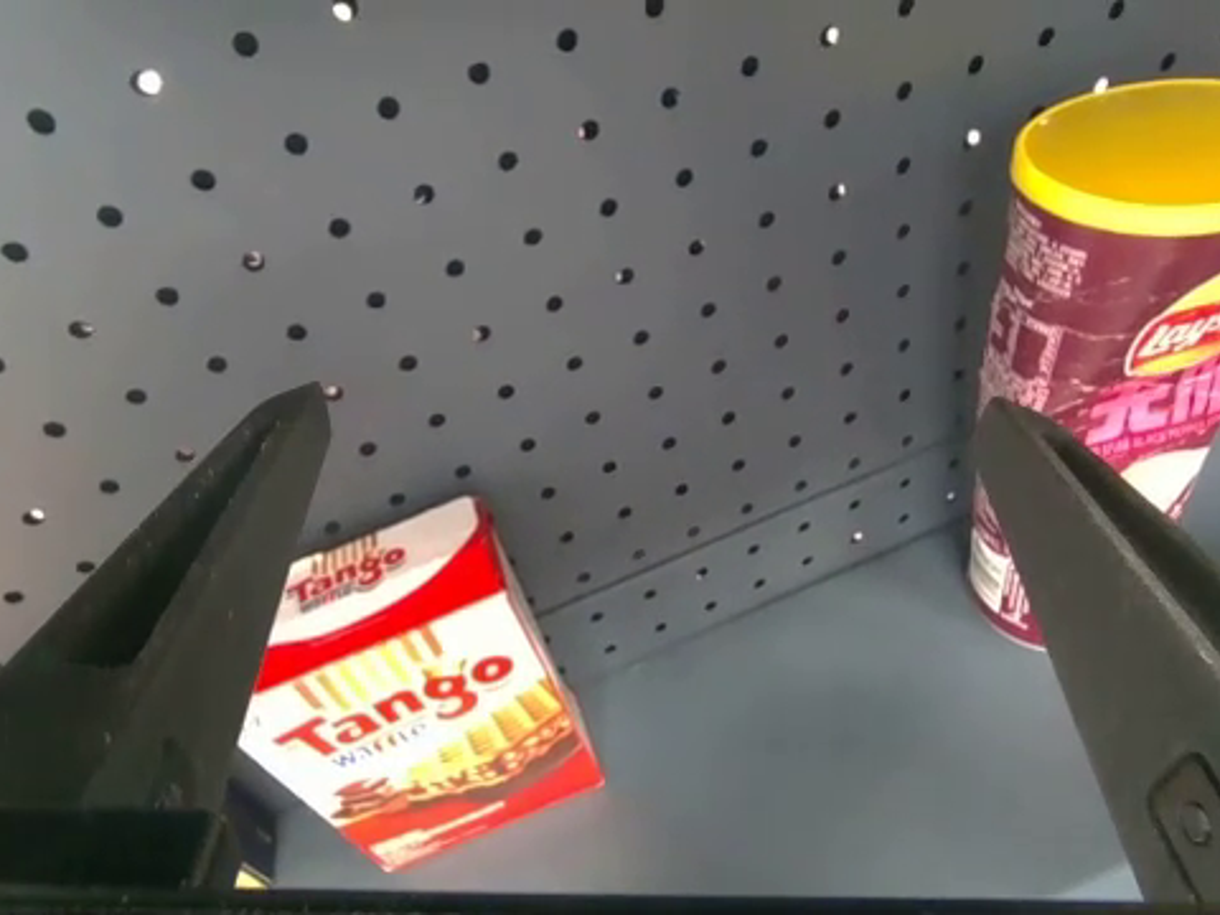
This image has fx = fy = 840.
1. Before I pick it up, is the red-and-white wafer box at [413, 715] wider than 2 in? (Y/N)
Y
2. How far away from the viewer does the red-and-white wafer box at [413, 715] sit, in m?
roughly 0.281 m
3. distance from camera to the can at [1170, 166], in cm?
roughly 21.7 cm
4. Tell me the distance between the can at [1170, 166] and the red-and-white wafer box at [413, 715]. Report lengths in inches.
roughly 10.8 in
